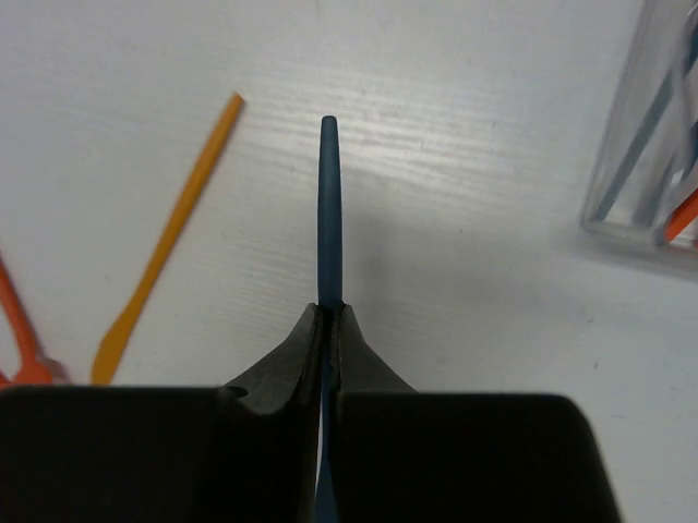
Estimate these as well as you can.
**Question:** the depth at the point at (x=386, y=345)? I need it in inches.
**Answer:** 8.8 in

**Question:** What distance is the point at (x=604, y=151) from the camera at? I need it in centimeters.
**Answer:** 19.8 cm

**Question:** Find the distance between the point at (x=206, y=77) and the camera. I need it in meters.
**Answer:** 0.206 m

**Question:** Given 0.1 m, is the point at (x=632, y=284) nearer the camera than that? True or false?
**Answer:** false

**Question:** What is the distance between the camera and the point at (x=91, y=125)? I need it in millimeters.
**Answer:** 214 mm

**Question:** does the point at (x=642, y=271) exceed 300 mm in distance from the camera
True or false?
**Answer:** false

